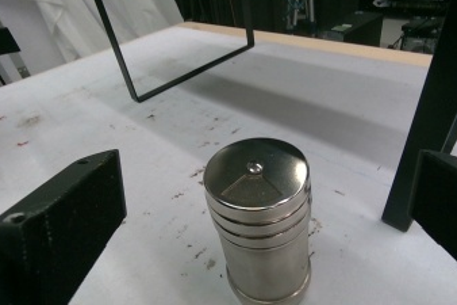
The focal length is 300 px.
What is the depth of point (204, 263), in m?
0.169
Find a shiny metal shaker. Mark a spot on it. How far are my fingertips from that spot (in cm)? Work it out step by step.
Where the fingertips would meet: pixel (262, 158), depth ≈ 11.2 cm
Shiny metal shaker: pixel (256, 174), depth ≈ 10.8 cm
Ahead = object depth - fingertip depth = 10.8 - 11.2 = -0.4 cm
Right of the fingertips ≈ -0.3 cm
Down from the fingertips ≈ 0.5 cm
Total distance = √(ahead² + right² + down²) = √((-0.4)² + (-0.3)² + 0.5²) = 0.7 cm
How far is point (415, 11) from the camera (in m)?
2.477
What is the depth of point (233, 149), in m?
0.121
